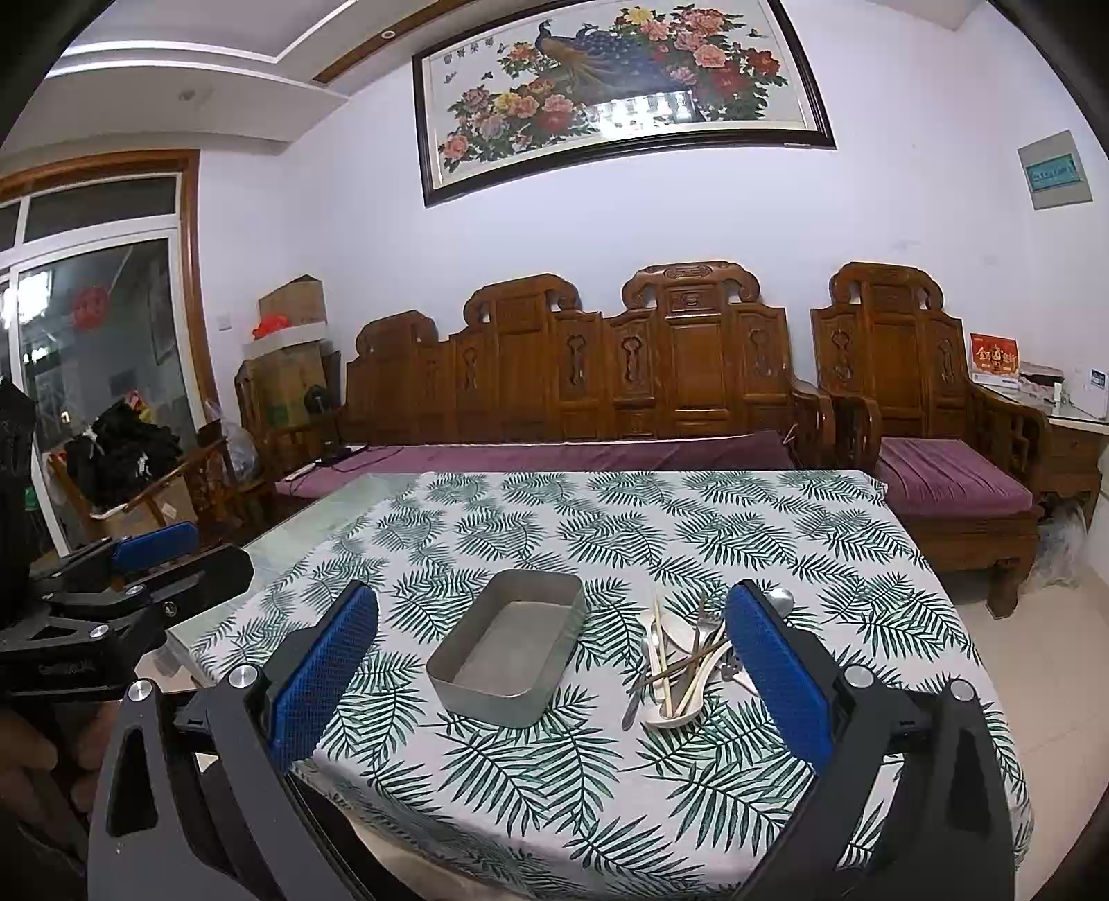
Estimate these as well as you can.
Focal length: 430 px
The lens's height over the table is 0.36 m.
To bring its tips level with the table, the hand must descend 0.28 m.
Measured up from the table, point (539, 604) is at 0.00 m.
